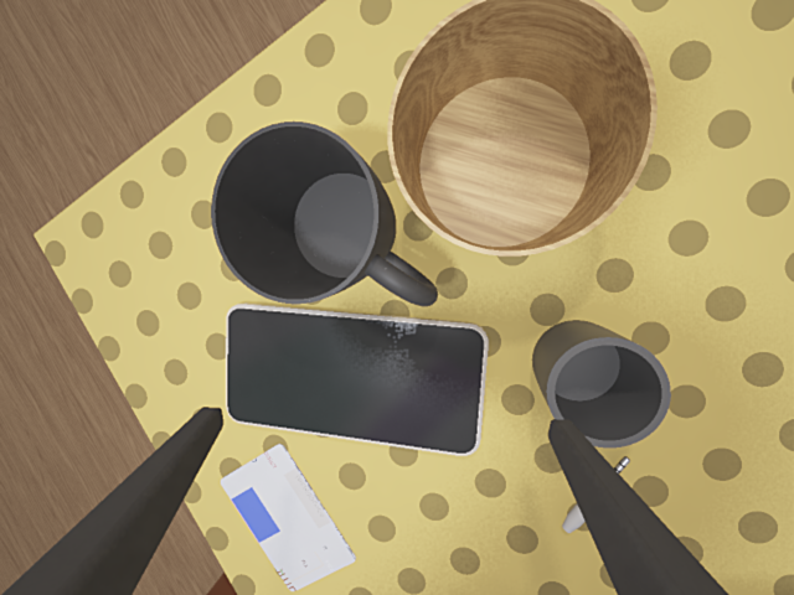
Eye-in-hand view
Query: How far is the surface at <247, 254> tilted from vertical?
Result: Approx. 3 degrees.
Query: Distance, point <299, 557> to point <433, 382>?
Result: Approx. 149 mm.
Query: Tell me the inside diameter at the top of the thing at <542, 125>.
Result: Approx. 86 mm.
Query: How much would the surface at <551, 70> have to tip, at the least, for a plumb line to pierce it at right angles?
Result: Approx. 87 degrees.
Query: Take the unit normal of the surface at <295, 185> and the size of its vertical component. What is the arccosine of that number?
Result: Approx. 83 degrees.
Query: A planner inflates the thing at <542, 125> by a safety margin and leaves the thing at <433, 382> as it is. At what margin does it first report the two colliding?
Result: Approx. 40 mm.
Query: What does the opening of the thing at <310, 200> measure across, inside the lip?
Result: Approx. 67 mm.
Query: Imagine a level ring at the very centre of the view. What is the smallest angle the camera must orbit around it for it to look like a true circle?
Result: Approx. 13 degrees.
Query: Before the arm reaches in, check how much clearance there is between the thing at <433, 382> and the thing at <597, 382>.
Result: Approx. 23 mm.
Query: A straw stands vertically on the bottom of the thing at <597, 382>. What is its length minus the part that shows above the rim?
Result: Approx. 42 mm.
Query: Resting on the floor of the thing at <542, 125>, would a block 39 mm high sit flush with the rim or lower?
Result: Yes.
